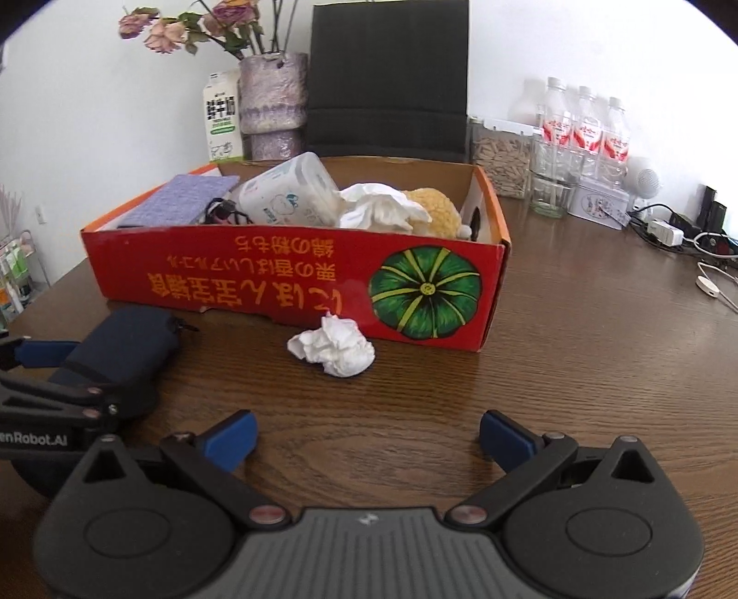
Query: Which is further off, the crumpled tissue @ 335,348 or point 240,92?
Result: Point 240,92 is further.
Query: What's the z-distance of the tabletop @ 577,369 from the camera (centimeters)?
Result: About 18.7 centimeters.
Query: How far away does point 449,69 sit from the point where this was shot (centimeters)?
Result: About 37.7 centimeters from the camera.
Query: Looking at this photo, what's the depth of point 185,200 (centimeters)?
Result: 23.1 centimeters from the camera.
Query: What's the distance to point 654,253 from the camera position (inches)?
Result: About 14.4 inches.
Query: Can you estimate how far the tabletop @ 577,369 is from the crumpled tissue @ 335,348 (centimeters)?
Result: It comes to 15.0 centimeters.
